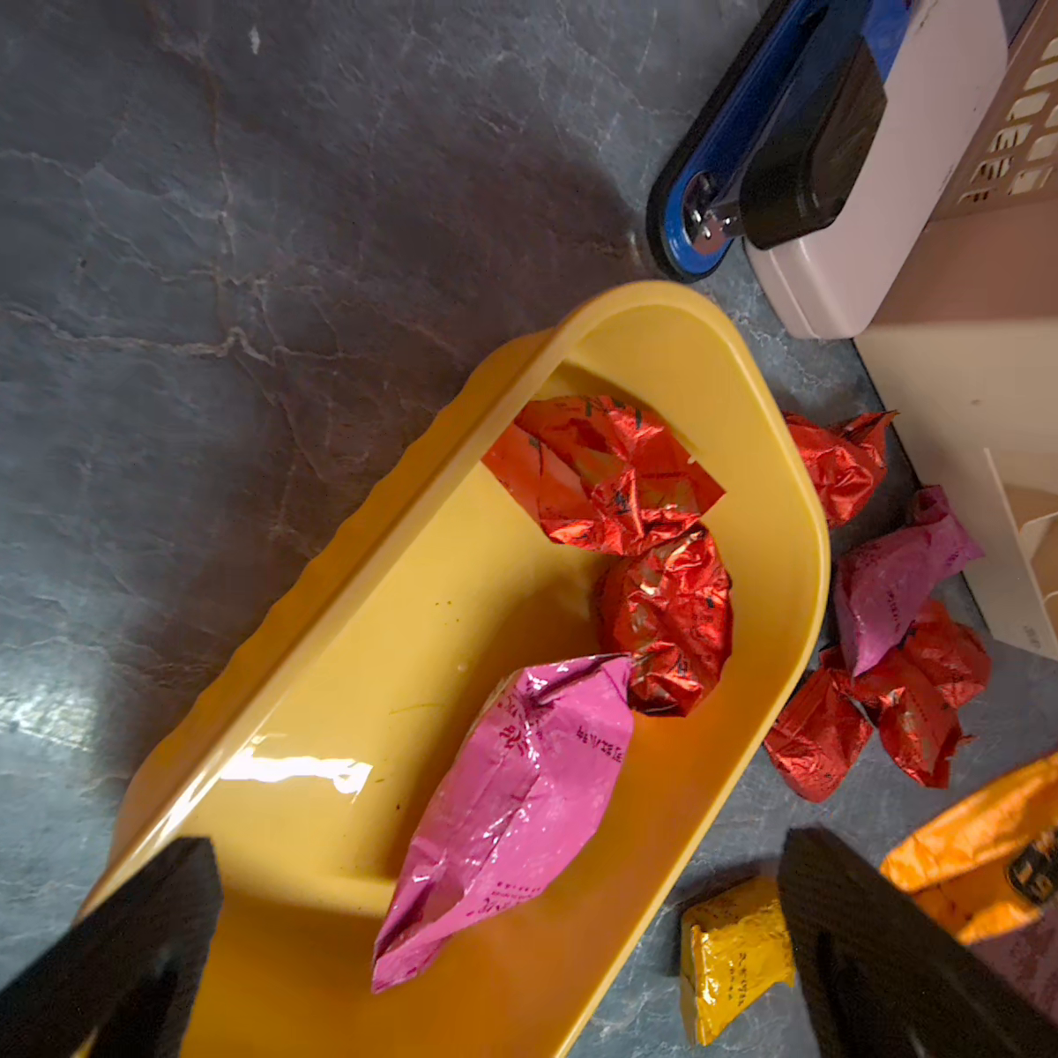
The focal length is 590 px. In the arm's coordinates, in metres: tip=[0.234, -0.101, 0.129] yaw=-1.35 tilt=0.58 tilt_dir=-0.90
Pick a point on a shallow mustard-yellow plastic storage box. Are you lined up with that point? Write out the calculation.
Shallow mustard-yellow plastic storage box: pixel (298, 769)
Spot straight below the gripper: (315, 614)
Error right in the image: about -0.010 m
Error up in the image: about -0.049 m
Image right, in the arm's axes = (cos(yaw), sin(yaw)) = (cos(-1.35), sin(-1.35)) = (0.219, -0.976)
Image up, in the arm's axes = (-sin(yaw), cos(yaw)) = (0.976, 0.219)
Move = error right * image right + error up * image up = -0.010 * (0.219, -0.976) + (-0.049) * (0.976, 0.219) = (-0.050, -0.001) m
Goal = tip + move = (0.234, -0.101) + (-0.050, -0.001) = (0.184, -0.102) m
Length of the move = sqrt((-0.050)^2 + (-0.001)^2) = 0.050 m
Lined up (within 0.02 m)? 0.050 >= 0.02, so no
